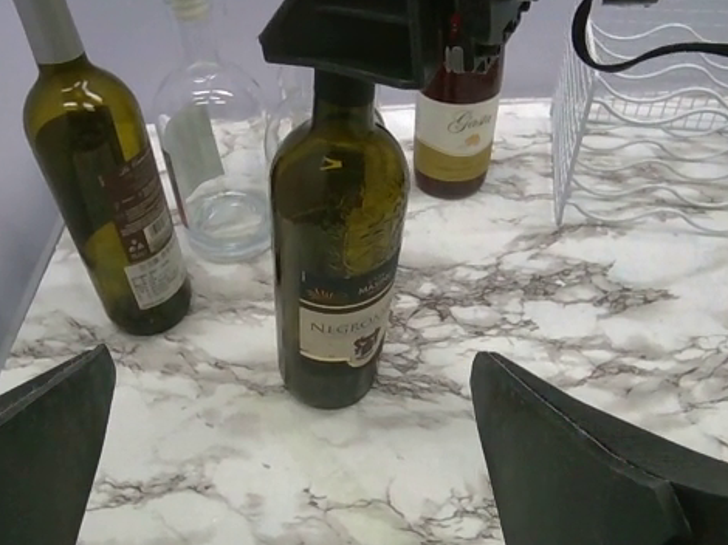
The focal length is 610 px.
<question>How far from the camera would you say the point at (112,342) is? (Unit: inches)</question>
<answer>19.0 inches</answer>
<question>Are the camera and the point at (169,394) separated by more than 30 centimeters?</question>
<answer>yes</answer>
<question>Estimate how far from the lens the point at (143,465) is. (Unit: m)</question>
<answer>0.403 meters</answer>
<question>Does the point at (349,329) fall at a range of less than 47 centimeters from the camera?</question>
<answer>yes</answer>
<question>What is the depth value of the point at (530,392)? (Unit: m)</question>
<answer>0.114 meters</answer>
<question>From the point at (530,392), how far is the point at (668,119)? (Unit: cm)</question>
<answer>68.5 centimeters</answer>
